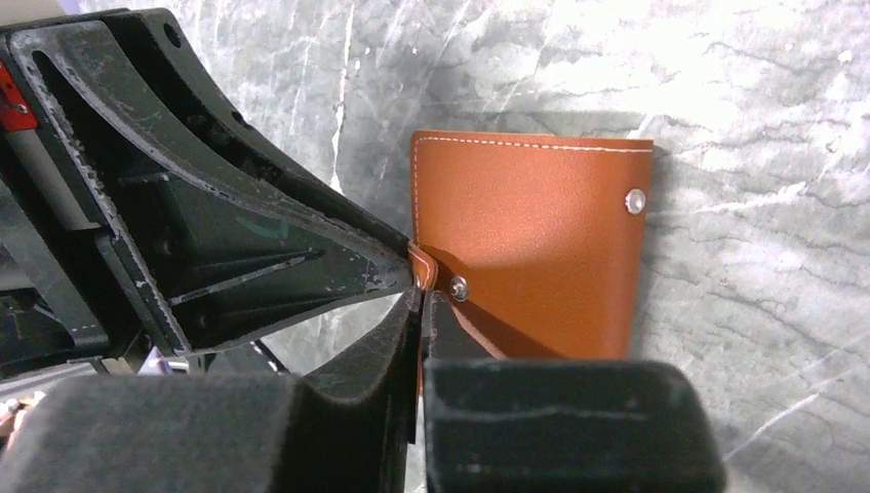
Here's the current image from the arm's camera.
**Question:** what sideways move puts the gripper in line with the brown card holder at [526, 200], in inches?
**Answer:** right 1.2 inches

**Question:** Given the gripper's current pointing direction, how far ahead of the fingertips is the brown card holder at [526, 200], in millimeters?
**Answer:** about 9 millimeters

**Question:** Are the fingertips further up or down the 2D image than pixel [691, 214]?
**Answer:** down

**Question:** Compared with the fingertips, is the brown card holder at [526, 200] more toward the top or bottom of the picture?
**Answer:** top

